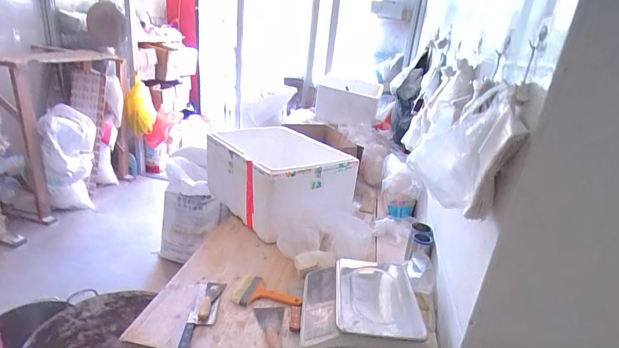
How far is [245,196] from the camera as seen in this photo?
1.484m

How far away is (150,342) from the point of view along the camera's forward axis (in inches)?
35.77

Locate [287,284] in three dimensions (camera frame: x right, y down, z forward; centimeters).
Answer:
(-7.4, 36.6, 119.3)

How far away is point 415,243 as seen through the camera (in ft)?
4.133

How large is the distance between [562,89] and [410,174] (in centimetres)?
91.9

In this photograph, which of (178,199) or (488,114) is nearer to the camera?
(488,114)

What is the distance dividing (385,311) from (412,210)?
78.3cm

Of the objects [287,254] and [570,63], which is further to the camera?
[287,254]

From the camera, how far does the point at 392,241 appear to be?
144.8 centimetres

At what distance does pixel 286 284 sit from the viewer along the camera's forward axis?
1.193 metres

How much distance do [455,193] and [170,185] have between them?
1996 millimetres

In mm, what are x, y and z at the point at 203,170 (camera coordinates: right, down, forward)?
(-655, -20, 2229)

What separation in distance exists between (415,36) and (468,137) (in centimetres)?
143.9

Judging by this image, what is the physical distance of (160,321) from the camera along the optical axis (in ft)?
3.175

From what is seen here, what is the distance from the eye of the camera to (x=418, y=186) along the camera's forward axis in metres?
1.527

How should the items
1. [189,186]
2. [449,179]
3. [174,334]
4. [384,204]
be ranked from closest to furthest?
[449,179], [174,334], [384,204], [189,186]

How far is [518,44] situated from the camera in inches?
33.60

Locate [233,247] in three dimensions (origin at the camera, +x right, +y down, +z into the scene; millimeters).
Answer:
(-297, 286, 1400)

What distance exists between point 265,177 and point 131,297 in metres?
0.725

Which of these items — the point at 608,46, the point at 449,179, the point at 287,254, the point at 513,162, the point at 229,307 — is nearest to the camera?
the point at 608,46

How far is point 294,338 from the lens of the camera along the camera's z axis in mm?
947

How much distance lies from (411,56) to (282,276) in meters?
1.478

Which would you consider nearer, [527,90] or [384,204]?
[527,90]
